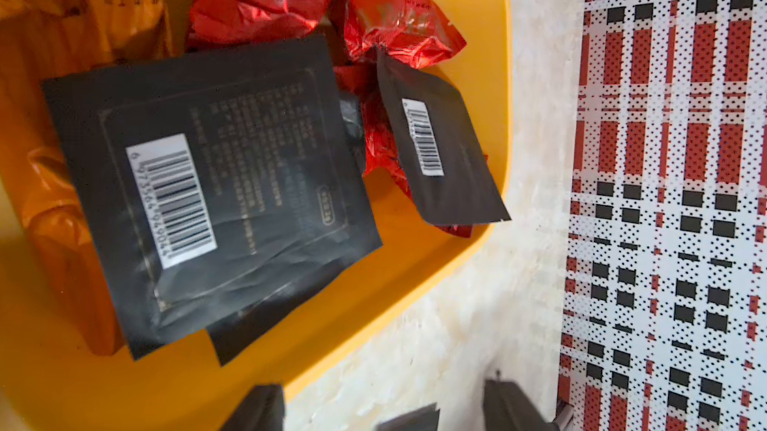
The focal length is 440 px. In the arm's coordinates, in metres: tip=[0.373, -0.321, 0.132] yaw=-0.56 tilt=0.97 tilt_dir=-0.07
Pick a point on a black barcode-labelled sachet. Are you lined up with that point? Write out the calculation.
Black barcode-labelled sachet: at (164, 168)
Spot straight below the gripper: (203, 318)
Error right in the picture ≈ -0.009 m
Error up in the picture ≈ 0.045 m
Picture right, in the arm's axes = (cos(yaw), sin(yaw)) = (cos(-0.56), sin(-0.56)) = (0.847, -0.531)
Picture up, in the arm's axes = (-sin(yaw), cos(yaw)) = (0.531, 0.847)
Move = error right · picture right + error up · picture up = -0.009 · (0.847, -0.531) + 0.045 · (0.531, 0.847) = (0.016, 0.043) m
Goal = tip + move = (0.373, -0.321) + (0.016, 0.043) = (0.389, -0.278) m
Distance to move = √(0.016² + 0.043²) = 0.046 m
Lined up (within 0.02 m)? 0.046 ≥ 0.02, so no
